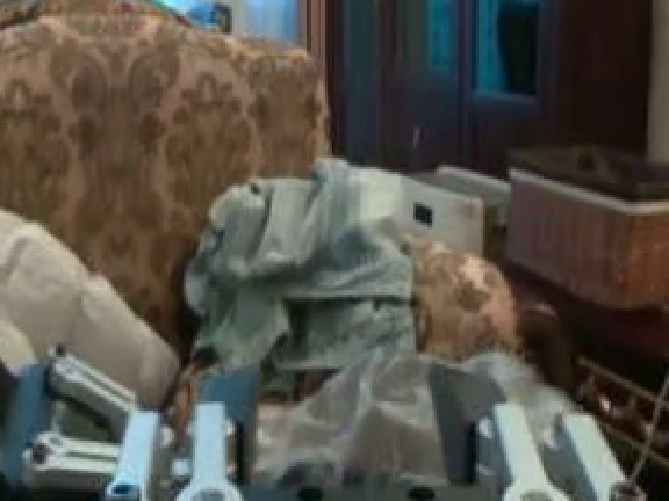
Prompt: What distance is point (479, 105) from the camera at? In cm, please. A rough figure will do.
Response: 260

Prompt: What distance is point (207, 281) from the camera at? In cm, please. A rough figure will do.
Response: 137

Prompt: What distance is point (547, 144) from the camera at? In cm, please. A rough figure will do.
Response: 237

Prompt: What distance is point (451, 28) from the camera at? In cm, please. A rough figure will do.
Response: 271

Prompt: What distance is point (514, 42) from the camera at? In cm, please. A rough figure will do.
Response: 246

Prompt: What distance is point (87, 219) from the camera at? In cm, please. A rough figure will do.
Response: 137

